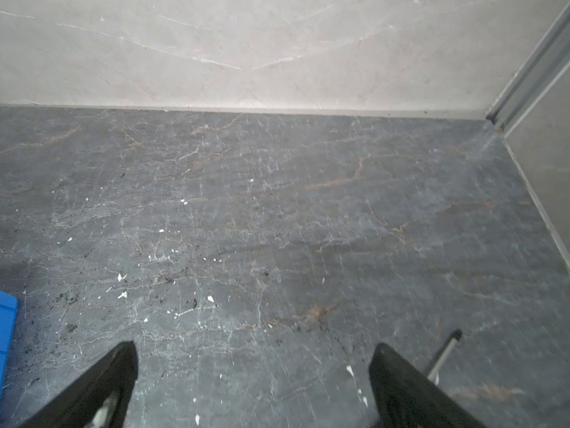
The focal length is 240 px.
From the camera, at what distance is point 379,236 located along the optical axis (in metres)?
0.328

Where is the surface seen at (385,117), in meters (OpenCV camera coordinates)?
(0.175, -0.161, 0.457)

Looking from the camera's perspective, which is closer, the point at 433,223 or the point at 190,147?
the point at 433,223

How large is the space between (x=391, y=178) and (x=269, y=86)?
0.269 meters

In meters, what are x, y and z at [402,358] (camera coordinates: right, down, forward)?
(0.036, 0.043, 0.082)

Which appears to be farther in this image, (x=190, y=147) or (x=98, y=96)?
(x=98, y=96)

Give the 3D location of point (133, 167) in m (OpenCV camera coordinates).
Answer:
(-0.263, -0.075, 0.390)

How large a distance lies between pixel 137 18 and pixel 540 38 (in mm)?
614

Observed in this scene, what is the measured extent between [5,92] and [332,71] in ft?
2.433

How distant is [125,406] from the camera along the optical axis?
0.079m

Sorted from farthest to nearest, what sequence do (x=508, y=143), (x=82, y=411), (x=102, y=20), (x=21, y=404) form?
(x=508, y=143), (x=102, y=20), (x=21, y=404), (x=82, y=411)

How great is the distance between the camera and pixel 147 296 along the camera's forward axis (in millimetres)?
277

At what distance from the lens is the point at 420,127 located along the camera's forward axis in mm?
440

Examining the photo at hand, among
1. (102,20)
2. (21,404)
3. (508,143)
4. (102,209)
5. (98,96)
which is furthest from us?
(98,96)

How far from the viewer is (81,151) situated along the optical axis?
412 mm

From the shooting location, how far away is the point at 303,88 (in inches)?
18.14

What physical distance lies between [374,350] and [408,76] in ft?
1.343

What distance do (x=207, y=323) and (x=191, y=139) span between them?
12.06 inches

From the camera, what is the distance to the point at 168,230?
12.81 inches

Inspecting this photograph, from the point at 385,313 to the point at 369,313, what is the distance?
17mm

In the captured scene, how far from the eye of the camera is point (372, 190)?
0.367 metres

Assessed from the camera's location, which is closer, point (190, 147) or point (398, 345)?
point (398, 345)

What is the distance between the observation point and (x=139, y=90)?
0.475 m
